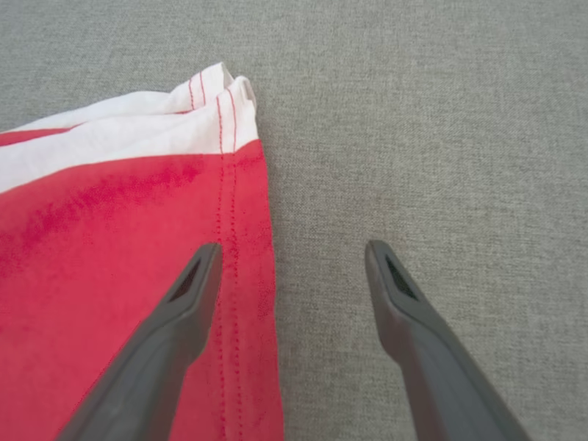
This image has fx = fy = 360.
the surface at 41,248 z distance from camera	0.15 m
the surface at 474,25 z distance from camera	0.17 m
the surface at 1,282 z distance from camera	0.15 m
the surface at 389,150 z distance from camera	0.15 m
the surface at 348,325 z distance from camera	0.13 m
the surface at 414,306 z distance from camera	0.08 m
